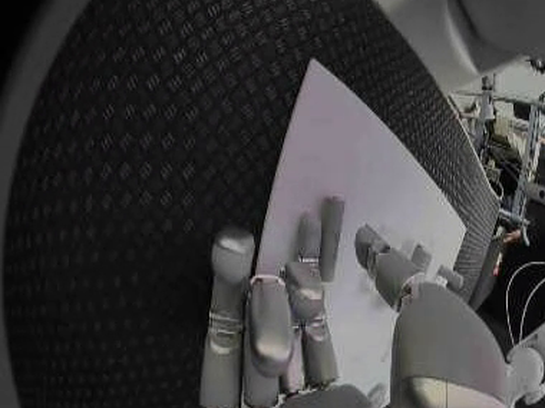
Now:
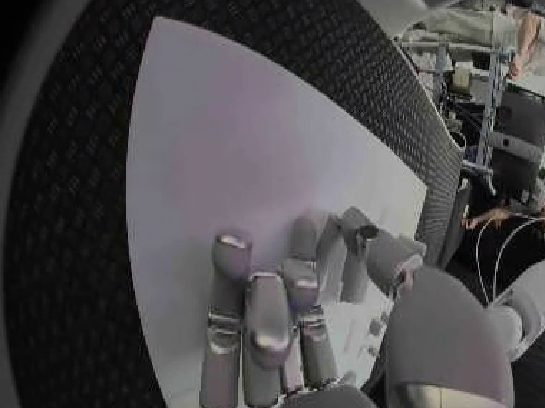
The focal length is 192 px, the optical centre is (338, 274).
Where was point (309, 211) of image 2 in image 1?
[384, 229]
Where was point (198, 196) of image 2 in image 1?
[321, 196]
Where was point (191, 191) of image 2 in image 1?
[317, 190]
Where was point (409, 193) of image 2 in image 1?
[451, 232]
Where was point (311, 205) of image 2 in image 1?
[386, 225]
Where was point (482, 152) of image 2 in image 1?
[518, 202]
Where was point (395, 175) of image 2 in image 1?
[443, 214]
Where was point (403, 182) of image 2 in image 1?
[448, 221]
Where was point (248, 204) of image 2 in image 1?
[350, 212]
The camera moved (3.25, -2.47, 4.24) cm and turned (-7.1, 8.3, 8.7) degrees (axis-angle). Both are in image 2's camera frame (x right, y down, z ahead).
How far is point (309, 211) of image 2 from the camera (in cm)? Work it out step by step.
Same point in image 1: (384, 229)
Lens distortion: too large to triangulate
Estimated depth ≈ 13.7 cm
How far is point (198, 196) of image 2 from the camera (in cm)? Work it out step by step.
Same point in image 1: (321, 196)
Lens distortion: too large to triangulate
Estimated depth ≈ 7.9 cm
